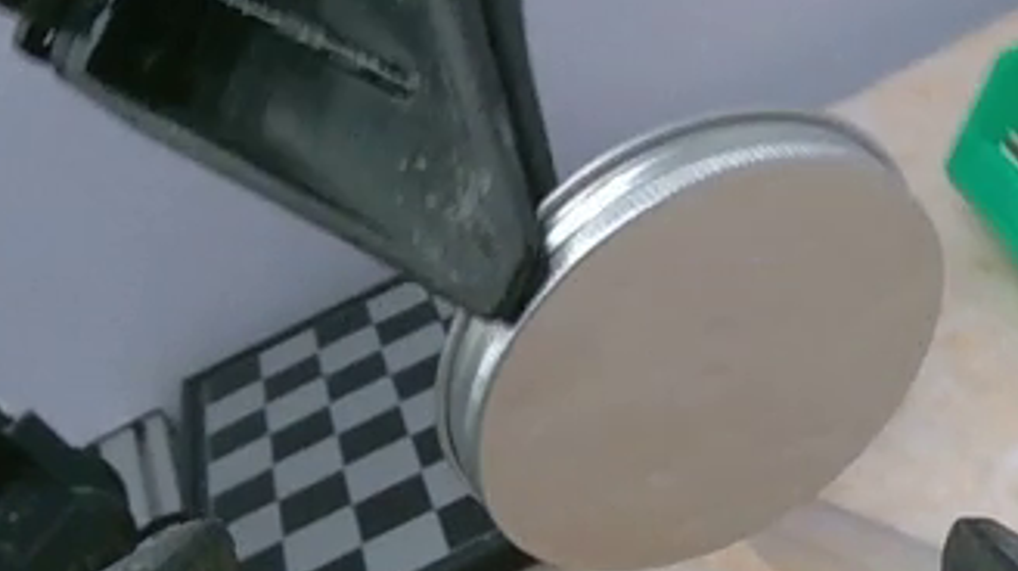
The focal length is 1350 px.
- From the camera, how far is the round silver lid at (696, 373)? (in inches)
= 7.9
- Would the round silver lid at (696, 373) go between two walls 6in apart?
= yes
